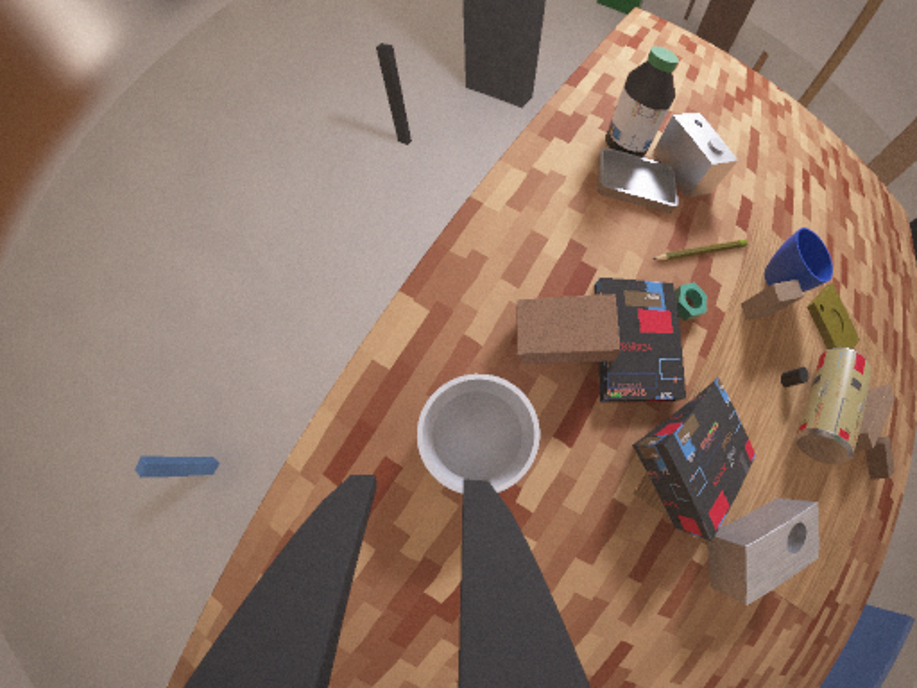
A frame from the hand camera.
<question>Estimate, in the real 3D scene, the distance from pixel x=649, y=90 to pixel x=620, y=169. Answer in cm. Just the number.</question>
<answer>10.4</answer>
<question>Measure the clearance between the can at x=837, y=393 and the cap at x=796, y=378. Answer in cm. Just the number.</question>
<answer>1.8</answer>
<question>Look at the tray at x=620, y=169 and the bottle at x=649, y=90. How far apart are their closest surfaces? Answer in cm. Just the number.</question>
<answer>0.7</answer>
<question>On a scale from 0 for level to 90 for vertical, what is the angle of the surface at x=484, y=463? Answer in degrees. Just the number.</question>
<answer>0</answer>
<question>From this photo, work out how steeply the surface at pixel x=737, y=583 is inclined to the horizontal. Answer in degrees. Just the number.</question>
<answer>89</answer>
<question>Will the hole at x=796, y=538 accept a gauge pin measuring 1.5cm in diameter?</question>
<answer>yep</answer>
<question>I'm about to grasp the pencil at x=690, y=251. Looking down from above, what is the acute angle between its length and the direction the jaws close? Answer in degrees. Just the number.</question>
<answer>14</answer>
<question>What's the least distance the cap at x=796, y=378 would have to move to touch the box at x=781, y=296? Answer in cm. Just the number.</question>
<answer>6.7</answer>
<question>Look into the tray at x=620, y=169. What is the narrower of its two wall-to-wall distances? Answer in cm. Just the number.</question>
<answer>5.6</answer>
